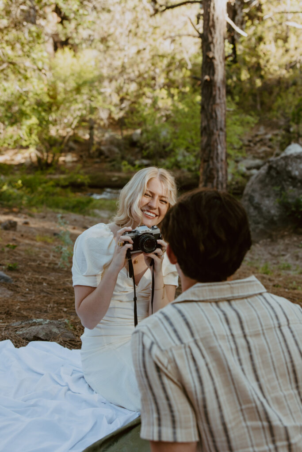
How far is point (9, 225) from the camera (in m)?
7.22
